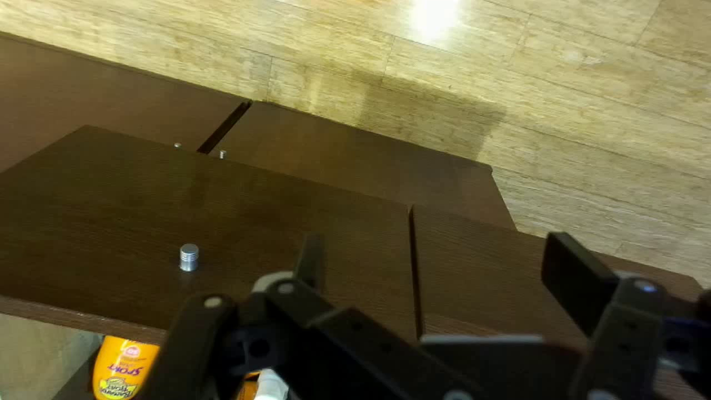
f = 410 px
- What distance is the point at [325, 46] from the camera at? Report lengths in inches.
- 43.2 in, roughly.
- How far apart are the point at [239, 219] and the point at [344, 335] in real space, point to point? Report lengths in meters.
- Close to 0.287 m.
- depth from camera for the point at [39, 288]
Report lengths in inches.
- It's roughly 10.0 in from the lens.
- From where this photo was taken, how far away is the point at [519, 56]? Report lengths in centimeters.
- Depth: 108.4 cm.
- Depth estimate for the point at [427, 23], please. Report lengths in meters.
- Maybe 1.051 m.
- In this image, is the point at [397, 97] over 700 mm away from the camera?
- Yes.
